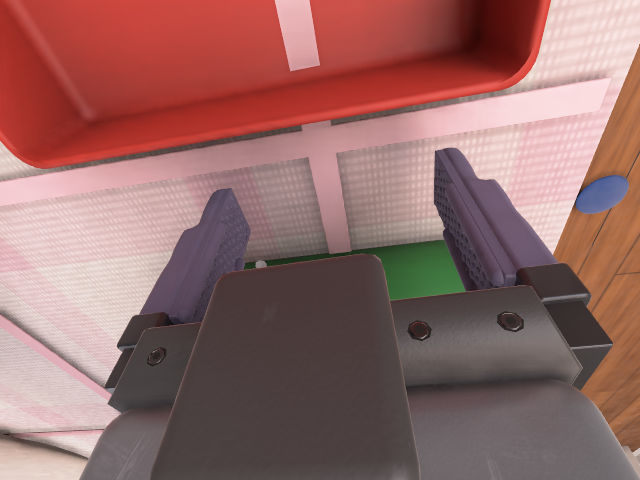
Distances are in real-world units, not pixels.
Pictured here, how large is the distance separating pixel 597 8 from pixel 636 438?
10.626ft

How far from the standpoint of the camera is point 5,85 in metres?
0.13

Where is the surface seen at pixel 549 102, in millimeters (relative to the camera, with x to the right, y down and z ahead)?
(112, -67, 156)

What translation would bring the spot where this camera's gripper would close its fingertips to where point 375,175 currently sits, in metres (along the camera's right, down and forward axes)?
(0.026, -0.016, 0.032)

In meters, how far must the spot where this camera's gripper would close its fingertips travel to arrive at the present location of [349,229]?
0.06

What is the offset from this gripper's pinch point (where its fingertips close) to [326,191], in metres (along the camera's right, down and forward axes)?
(-0.003, -0.007, 0.035)

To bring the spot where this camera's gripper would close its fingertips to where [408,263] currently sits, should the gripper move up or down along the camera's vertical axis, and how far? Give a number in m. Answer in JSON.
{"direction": "down", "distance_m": 0.038}

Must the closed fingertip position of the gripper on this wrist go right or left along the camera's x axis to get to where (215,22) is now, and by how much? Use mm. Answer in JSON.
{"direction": "left", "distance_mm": 51}

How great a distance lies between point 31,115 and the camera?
0.447ft

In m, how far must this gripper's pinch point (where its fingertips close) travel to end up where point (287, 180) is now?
0.05

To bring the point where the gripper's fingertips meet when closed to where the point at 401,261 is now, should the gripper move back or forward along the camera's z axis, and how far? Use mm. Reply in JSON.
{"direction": "forward", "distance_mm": 51}

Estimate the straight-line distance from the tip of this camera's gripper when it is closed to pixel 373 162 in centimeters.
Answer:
4.2

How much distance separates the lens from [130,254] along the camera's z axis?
236 mm

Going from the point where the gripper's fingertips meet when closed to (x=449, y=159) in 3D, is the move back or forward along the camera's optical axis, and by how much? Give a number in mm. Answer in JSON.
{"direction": "back", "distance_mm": 25}

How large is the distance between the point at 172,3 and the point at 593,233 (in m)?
1.27

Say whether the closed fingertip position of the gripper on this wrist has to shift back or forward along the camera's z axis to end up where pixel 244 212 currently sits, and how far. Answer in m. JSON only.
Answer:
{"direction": "forward", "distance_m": 0.052}

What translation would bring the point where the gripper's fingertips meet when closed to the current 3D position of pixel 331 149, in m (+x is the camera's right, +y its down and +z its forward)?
(0.000, -0.027, 0.018)

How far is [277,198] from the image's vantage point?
0.20 meters

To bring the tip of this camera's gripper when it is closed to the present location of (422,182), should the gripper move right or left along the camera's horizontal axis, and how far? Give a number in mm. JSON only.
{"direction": "right", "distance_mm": 55}

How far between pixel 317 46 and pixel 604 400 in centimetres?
251.1
